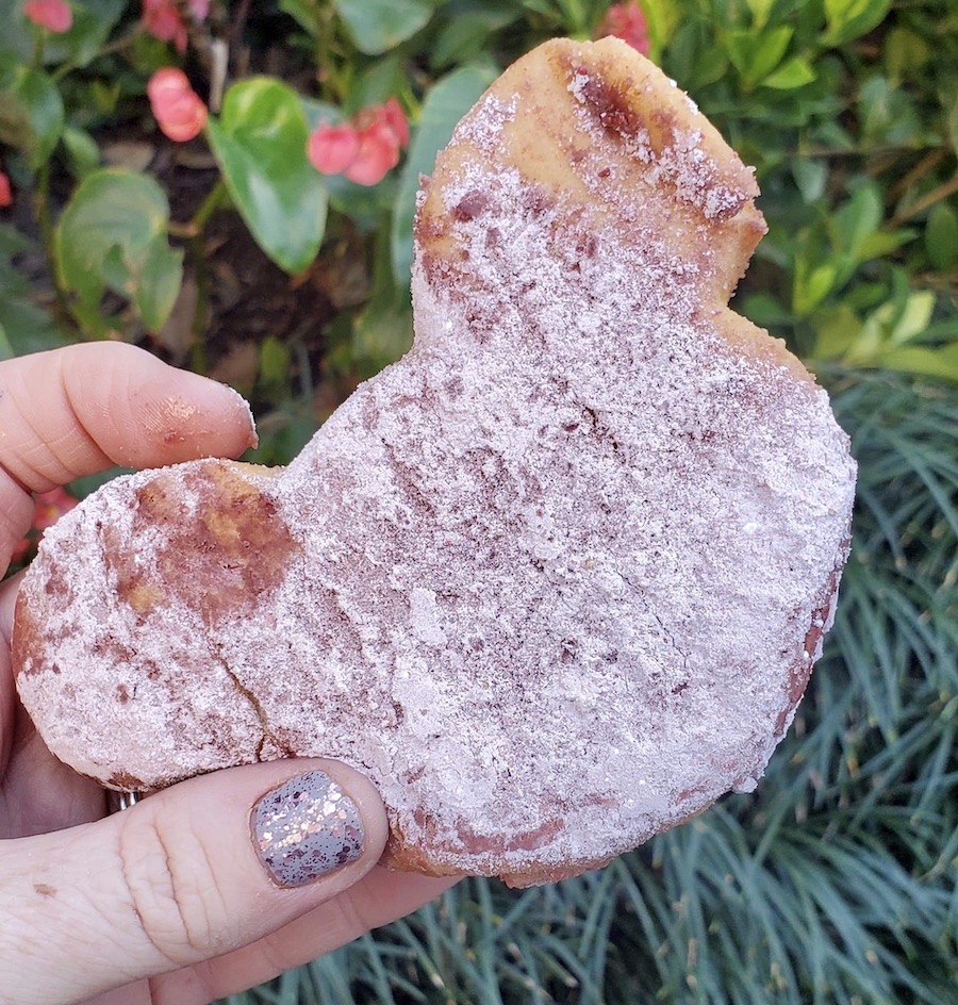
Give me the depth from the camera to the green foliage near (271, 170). Around 43.1 centimetres.
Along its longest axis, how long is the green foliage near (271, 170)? Around 6.5 centimetres long.
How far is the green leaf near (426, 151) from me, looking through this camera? It's 42.7 centimetres away.
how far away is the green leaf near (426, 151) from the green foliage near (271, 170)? That's roughly 5.2 centimetres.
